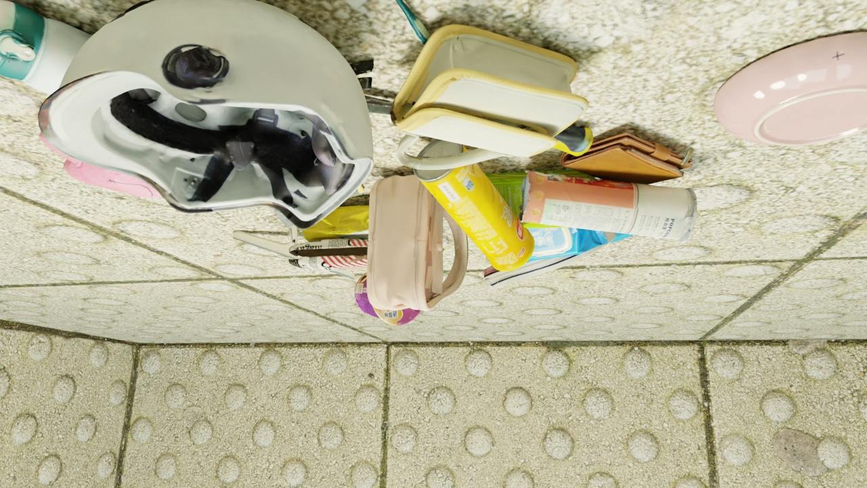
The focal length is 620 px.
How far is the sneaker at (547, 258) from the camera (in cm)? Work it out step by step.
Edge pixels: (484, 280), (629, 235)
Actual span across the line of sight ≈ 26.2 cm
Apparent span = √((629 - 484)² + (280 - 235)²) = 152 px
Depth = focal length · actual span / apparent span = 620 · 26.2 / 152 = 106.9 cm
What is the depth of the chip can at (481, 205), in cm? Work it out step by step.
Edge pixels: (426, 145), (525, 263)
Actual span across the line of sight ≈ 20.2 cm
Apparent span = √((525 - 426)² + (263 - 145)²) = 154 px
Depth = focal length · actual span / apparent span = 620 · 20.2 / 154 = 81.3 cm
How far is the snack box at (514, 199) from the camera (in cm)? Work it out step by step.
Edge pixels: (491, 182), (593, 178)
Actual span across the line of sight ≈ 14.5 cm
Apparent span = √((593 - 491)² + (182 - 178)²) = 102 px
Depth = focal length · actual span / apparent span = 620 · 14.5 / 102 = 88.1 cm
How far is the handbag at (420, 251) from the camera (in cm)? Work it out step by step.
Edge pixels: (414, 175), (414, 309)
Actual span across the line of sight ≈ 20.2 cm
Apparent span = 309 - 175 = 134 px
Depth = focal length · actual span / apparent span = 620 · 20.2 / 134 = 93.5 cm
